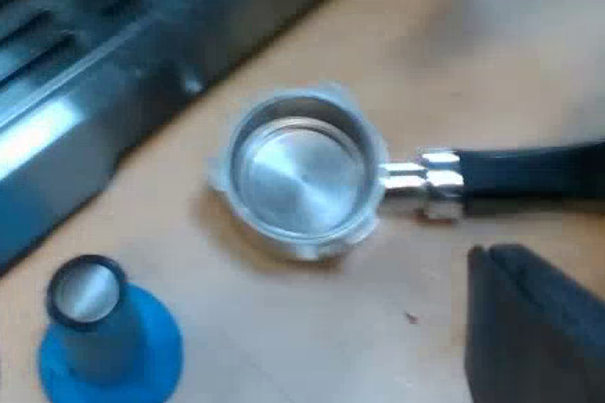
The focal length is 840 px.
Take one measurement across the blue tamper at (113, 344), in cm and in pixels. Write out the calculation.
Physical span ≈ 5.0 cm
Endpoints: (44, 334), (184, 356)
Span in pixels = √((184 − 44)² + (356 − 334)²) = 142 px
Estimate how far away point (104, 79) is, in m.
0.306
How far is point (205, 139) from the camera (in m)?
0.355
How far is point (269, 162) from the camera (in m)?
0.325
